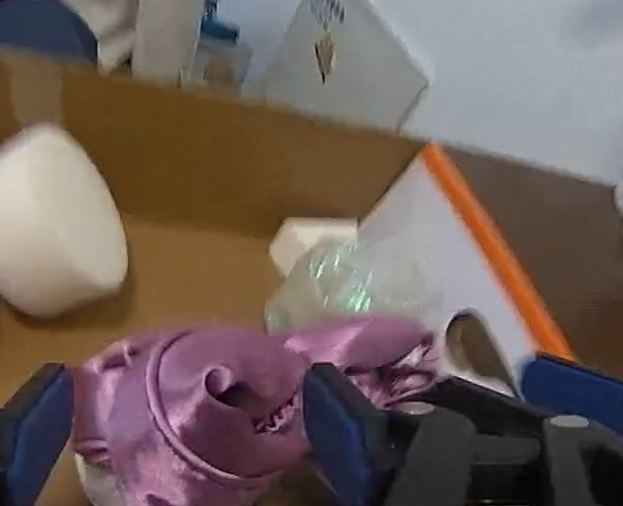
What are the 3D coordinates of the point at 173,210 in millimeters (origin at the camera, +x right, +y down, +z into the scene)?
(-59, -18, 297)

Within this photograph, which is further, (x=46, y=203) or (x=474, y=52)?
(x=474, y=52)

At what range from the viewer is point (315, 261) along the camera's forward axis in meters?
0.262

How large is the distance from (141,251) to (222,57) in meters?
1.232

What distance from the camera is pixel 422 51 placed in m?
1.048

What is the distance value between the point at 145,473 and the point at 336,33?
1.154 meters

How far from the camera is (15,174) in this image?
0.208 metres

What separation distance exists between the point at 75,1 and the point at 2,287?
638 millimetres

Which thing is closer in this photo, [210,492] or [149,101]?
[210,492]

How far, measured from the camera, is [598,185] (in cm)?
61.8

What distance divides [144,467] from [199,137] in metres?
0.155

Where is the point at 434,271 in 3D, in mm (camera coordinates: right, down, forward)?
(55, 8, 310)

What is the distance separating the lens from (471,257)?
295 mm

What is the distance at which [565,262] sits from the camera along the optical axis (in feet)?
1.546

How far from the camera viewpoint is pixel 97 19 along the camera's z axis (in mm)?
766

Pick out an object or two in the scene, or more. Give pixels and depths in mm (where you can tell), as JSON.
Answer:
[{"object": "purple satin cloth", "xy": [194, 417], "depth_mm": 151}, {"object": "cardboard box", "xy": [43, 104], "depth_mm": 239}, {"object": "clear plastic bag", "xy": [346, 280]}, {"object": "white foam cylinder", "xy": [47, 223], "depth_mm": 212}]

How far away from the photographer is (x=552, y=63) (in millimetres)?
838

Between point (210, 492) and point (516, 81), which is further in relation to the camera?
point (516, 81)
